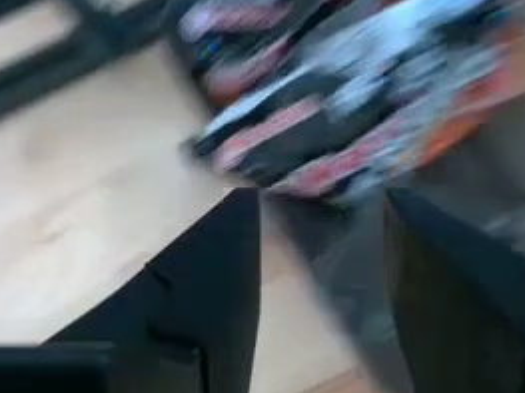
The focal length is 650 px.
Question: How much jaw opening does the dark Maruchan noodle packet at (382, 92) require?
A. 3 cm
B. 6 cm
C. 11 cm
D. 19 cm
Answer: B.

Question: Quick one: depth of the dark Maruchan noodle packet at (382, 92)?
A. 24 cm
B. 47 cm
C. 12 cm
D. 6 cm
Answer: A.

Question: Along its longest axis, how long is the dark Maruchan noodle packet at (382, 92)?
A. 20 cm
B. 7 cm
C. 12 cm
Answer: C.

